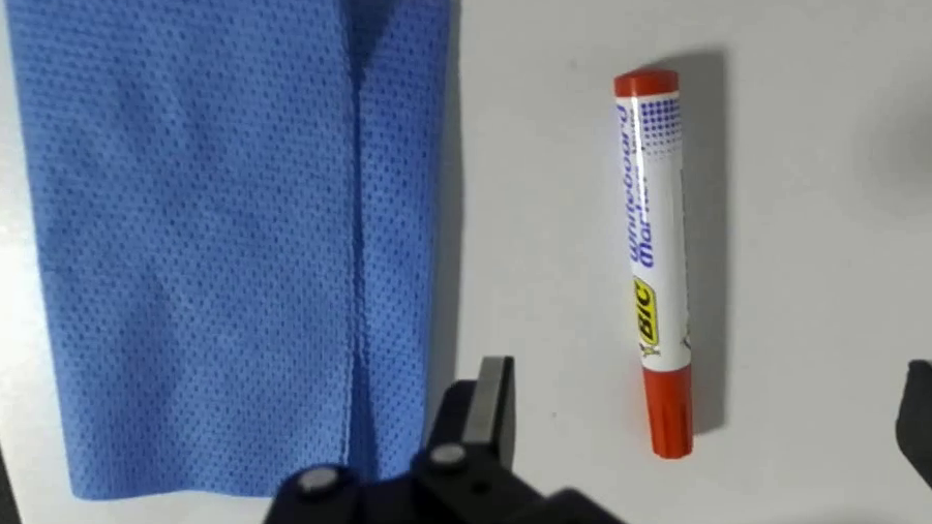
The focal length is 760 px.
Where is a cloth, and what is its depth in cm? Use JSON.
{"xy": [213, 235], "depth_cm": 24.7}
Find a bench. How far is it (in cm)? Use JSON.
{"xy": [843, 266], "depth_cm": 26.4}
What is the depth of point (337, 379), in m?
0.27
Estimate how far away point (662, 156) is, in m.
0.23
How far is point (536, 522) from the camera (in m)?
0.10
